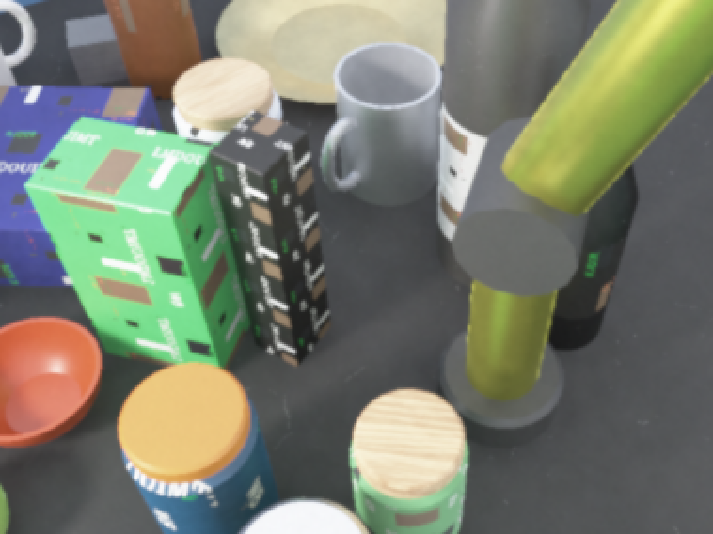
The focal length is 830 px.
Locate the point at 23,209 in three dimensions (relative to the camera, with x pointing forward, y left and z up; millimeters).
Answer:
(634, 243, 42)

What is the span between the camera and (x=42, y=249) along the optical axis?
25.07 inches

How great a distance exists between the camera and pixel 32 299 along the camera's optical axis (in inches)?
26.14

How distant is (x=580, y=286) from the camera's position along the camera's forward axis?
54.8 centimetres

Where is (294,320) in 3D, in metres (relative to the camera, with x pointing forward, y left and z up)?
(0.573, 0.042, -0.036)

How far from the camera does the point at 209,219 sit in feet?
1.730

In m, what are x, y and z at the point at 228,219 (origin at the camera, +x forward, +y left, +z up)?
(0.518, 0.077, 0.029)

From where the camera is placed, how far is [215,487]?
1.454 ft

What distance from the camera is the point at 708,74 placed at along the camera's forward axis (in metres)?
0.326

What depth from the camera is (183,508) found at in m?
0.453

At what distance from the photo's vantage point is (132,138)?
51.8 centimetres

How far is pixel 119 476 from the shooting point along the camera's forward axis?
564 millimetres
